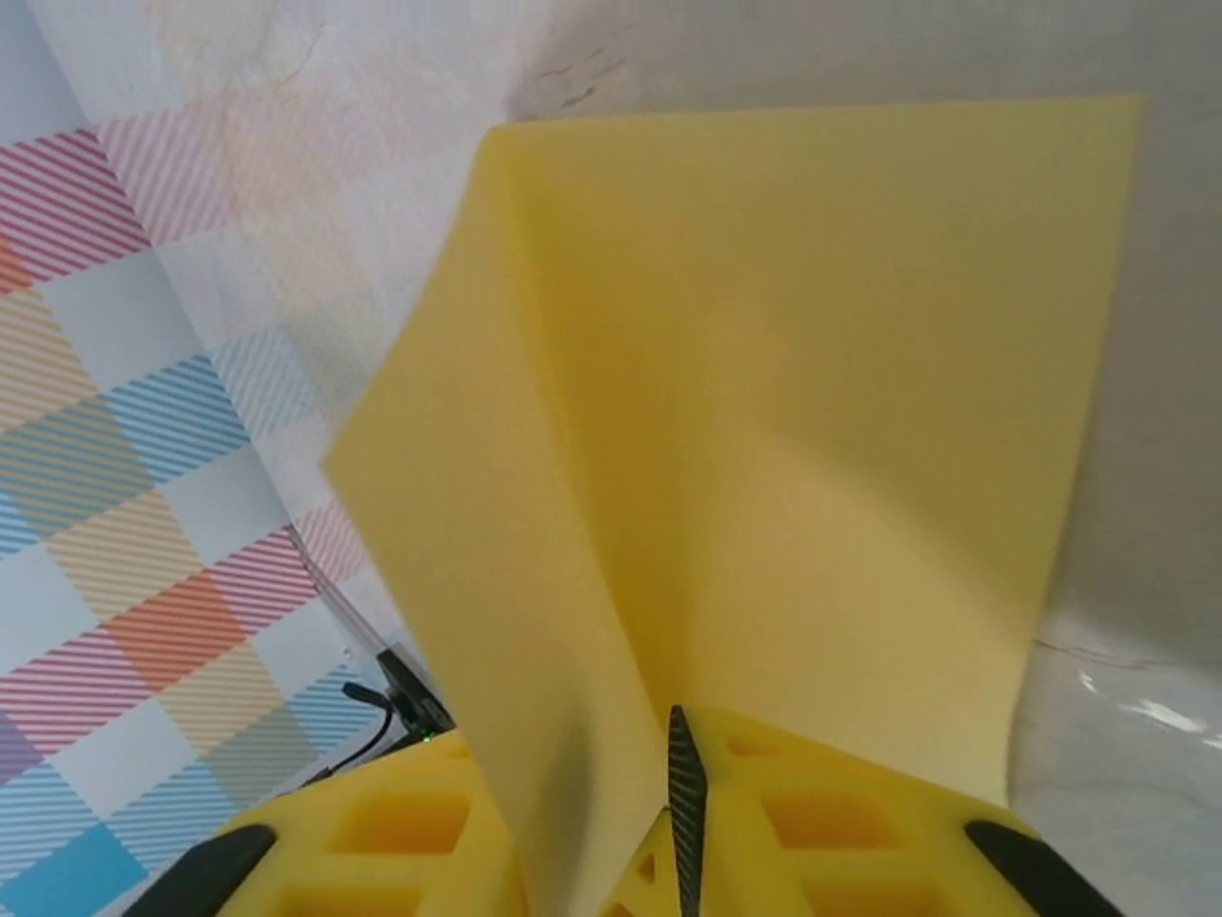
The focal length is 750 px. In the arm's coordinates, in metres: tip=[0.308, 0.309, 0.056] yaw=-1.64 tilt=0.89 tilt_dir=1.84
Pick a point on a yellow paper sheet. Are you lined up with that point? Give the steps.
Yellow paper sheet: at (715, 428)
Spot straight below the gripper: (835, 561)
Error right in the image ≈ -0.024 m
Error up in the image ≈ 0.012 m
Image right, in the arm's axes = (cos(yaw), sin(yaw)) = (cos(-1.64), sin(-1.64)) = (-0.069, -0.998)
Image up, in the arm's axes = (-sin(yaw), cos(yaw)) = (0.998, -0.069)
Move = error right × image right + error up × image up = -0.024 × (-0.069, -0.998) + 0.012 × (0.998, -0.069) = (0.014, 0.023) m
Goal = tip + move = (0.308, 0.309) + (0.014, 0.023) = (0.322, 0.332) m
Distance to move = √(0.014² + 0.023²) = 0.027 m
Lined up (within 0.02 m)? 0.027 ≥ 0.02, so no
